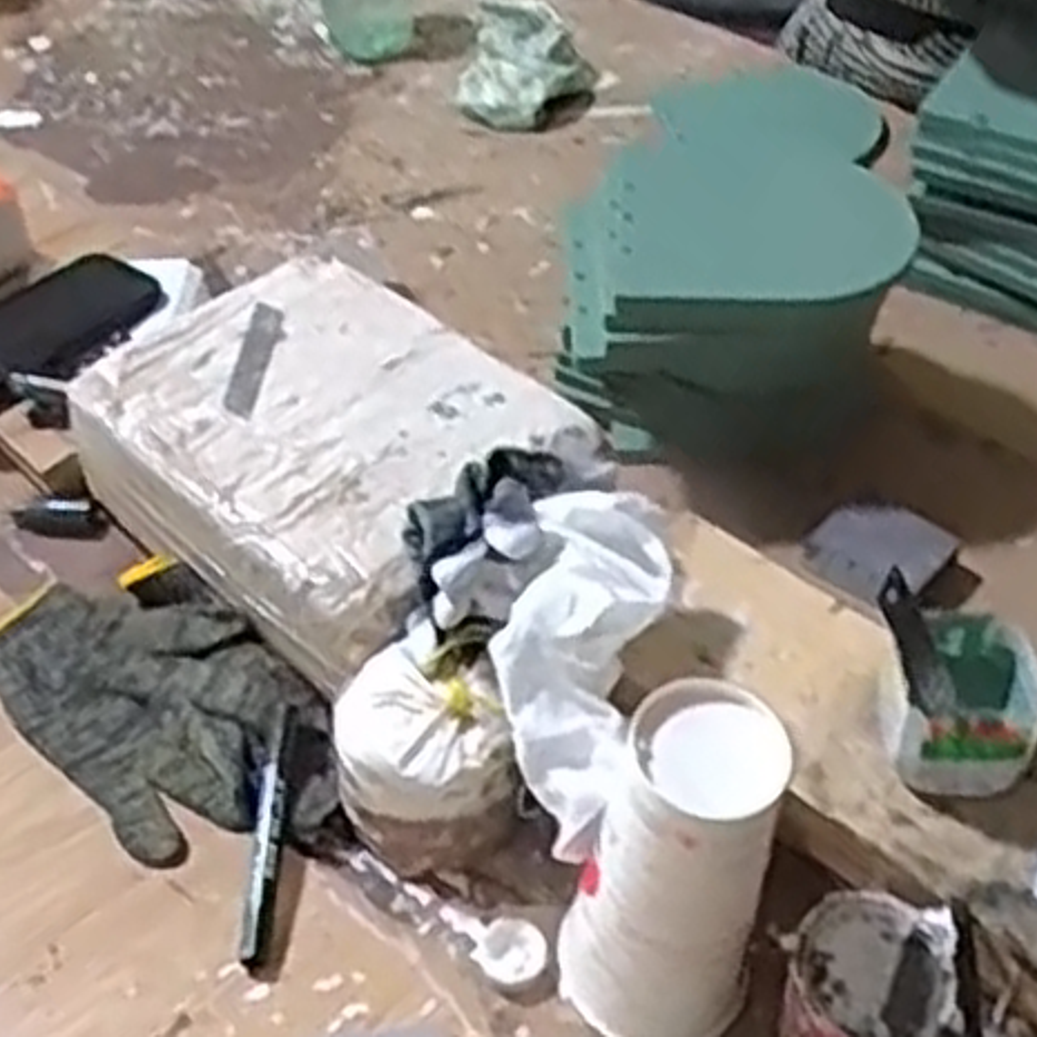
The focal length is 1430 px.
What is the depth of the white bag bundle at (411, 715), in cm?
67.5
